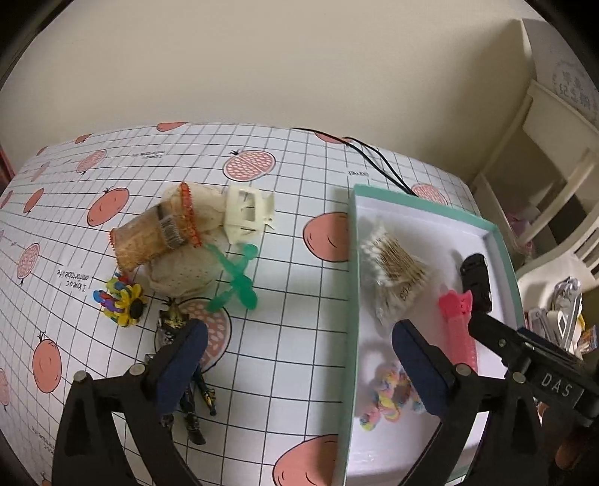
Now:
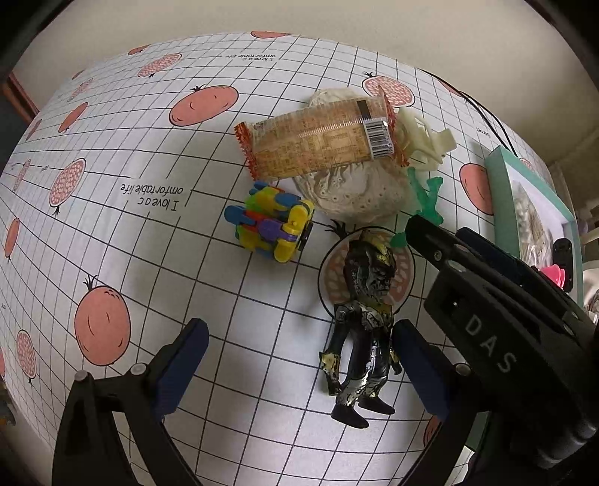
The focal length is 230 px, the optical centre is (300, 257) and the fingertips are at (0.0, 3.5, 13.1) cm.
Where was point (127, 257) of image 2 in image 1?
[60, 321]
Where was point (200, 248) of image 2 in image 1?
[95, 317]
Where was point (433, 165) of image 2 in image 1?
[260, 231]
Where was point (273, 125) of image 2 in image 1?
[121, 231]
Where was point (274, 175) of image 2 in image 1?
[124, 268]
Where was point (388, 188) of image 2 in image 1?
[189, 267]
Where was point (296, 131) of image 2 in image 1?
[131, 235]
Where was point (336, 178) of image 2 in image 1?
[155, 265]
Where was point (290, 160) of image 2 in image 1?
[128, 256]
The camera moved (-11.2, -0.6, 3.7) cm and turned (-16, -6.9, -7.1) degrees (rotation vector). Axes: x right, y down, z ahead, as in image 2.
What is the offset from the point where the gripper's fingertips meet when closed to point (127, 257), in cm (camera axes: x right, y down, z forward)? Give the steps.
In image 1: (60, 321)
Lens distortion: too large to triangulate
Depth ≈ 12.8 cm
Right of the camera ≈ -12.1 cm
Down from the camera ≈ 0.0 cm
Offset = (right, down, depth) - fingertips = (-12.1, 0.0, 12.8) - (0.0, 3.5, 13.1) = (-12.1, -3.5, -0.3) cm
Between the fingers? no
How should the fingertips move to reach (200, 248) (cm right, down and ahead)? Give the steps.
In image 1: (95, 317)
Lens distortion: too large to triangulate
Depth ≈ 13.4 cm
Right of the camera ≈ -6.3 cm
Down from the camera ≈ -0.5 cm
Offset = (right, down, depth) - fingertips = (-6.3, -0.5, 13.4) - (0.0, 3.5, 13.1) = (-6.3, -4.0, 0.3) cm
Between the fingers? no
